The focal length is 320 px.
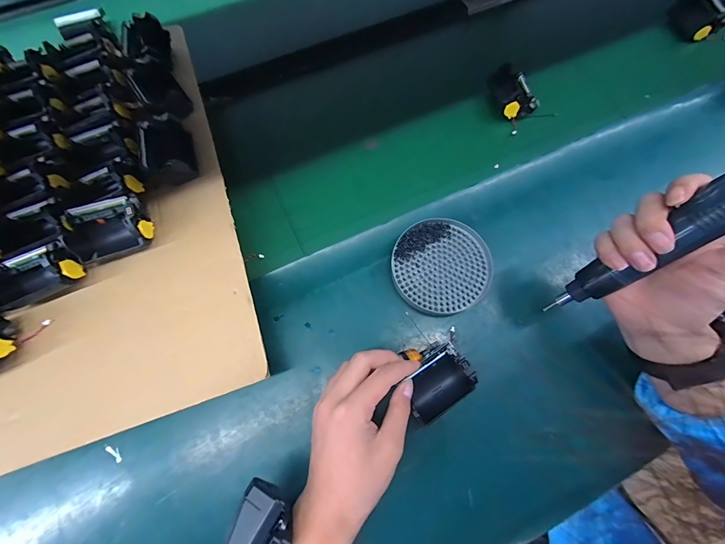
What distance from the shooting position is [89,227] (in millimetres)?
333

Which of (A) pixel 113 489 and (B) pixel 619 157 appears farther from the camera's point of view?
(B) pixel 619 157

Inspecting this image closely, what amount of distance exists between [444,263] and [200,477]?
0.347m

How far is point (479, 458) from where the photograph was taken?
0.330 meters

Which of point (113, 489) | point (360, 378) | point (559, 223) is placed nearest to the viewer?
point (360, 378)

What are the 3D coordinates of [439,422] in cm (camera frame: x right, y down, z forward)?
(8.2, 16.0, 33.9)

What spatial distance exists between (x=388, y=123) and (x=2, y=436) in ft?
1.834

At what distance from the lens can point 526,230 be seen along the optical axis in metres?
0.402

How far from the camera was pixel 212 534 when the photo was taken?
0.316 metres

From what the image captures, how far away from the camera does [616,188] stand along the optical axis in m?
0.420

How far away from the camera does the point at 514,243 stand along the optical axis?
0.396m

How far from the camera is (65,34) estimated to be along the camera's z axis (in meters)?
0.508

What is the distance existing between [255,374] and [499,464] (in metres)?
0.263

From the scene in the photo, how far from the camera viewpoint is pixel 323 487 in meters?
0.258

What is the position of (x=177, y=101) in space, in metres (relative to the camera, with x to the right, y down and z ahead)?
(-0.222, -0.205, 0.381)

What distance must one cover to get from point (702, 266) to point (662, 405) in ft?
0.522

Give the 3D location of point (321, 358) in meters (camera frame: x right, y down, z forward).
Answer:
(-0.046, 0.097, 0.356)

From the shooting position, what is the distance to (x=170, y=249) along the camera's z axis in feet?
1.133

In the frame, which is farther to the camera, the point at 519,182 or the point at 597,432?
the point at 519,182

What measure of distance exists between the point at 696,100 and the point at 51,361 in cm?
84.9

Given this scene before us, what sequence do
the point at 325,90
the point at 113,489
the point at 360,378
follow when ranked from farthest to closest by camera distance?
1. the point at 325,90
2. the point at 113,489
3. the point at 360,378

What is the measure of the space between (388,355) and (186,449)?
231 mm

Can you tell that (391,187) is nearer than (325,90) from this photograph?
Yes
